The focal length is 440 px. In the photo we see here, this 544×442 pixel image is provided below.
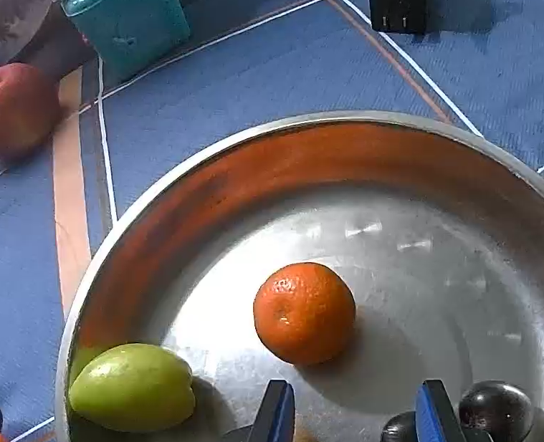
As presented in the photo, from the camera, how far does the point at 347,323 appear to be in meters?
0.157

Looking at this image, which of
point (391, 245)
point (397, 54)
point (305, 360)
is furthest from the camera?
point (397, 54)

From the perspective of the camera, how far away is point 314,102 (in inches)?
10.00

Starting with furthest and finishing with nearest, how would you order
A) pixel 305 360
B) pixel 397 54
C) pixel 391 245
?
1. pixel 397 54
2. pixel 391 245
3. pixel 305 360

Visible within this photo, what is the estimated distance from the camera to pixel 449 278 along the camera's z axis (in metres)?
0.176

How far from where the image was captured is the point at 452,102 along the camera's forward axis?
0.747ft

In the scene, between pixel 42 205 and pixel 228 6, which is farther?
pixel 228 6

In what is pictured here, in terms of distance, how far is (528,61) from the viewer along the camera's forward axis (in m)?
0.233

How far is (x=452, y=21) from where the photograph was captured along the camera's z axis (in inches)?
10.55

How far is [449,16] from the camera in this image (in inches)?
10.73

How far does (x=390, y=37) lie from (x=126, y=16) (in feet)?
0.621

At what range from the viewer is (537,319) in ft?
0.497

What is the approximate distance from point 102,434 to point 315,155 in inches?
6.29

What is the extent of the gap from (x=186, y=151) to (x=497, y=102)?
0.603 ft

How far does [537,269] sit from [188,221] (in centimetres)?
15.9

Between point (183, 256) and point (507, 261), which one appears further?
point (183, 256)

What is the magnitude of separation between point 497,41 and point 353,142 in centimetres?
14.7

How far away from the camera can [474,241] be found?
17.8 cm

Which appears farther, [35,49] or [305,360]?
[35,49]

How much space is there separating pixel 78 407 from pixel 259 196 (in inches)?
5.03

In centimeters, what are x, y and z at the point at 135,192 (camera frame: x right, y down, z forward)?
(-8.3, -1.9, 25.6)

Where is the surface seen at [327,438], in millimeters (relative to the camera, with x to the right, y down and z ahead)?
(20, 85, 157)

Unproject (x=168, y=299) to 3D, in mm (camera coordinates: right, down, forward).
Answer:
(-51, 36, 206)
